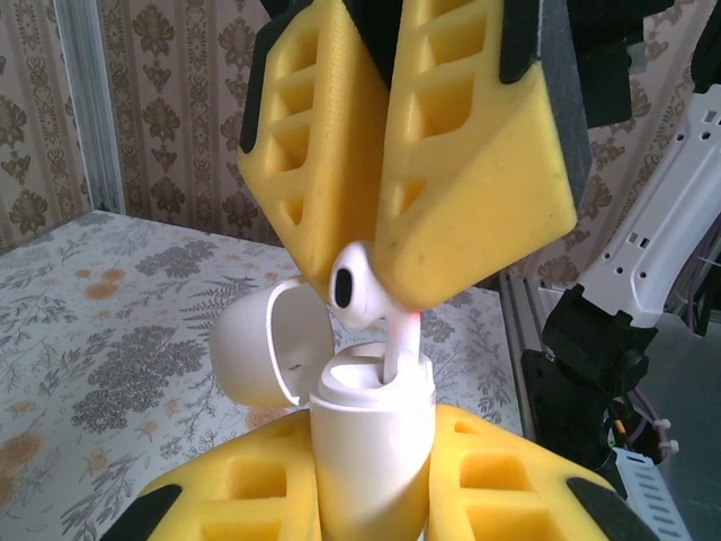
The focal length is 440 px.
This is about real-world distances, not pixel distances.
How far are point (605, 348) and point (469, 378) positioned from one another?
0.556ft

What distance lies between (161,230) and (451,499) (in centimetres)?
76.4

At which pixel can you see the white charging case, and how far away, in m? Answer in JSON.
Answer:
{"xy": [372, 434], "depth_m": 0.068}

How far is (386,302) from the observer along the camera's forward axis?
7.2 cm

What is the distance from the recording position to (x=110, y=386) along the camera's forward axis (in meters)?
0.432

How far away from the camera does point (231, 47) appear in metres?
0.662

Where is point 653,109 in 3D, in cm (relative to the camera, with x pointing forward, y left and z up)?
(59.8, -39.9, 22.2)

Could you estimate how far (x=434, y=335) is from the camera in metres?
0.578

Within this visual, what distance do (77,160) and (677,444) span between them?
3.139 feet

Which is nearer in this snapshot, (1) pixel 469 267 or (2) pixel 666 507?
(1) pixel 469 267

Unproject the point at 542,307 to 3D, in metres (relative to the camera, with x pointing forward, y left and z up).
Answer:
(0.673, -0.274, -0.055)

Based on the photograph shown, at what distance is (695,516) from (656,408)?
14.1cm

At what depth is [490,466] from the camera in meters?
0.074

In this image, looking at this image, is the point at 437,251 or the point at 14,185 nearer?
the point at 437,251

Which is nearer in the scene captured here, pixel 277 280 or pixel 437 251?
pixel 437 251

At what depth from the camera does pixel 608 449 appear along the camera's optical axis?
0.429 m

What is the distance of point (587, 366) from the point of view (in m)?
0.396

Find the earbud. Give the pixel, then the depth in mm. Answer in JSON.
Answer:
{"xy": [352, 298], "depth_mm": 69}

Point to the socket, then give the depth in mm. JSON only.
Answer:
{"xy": [363, 367], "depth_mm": 80}

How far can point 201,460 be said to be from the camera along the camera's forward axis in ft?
0.234
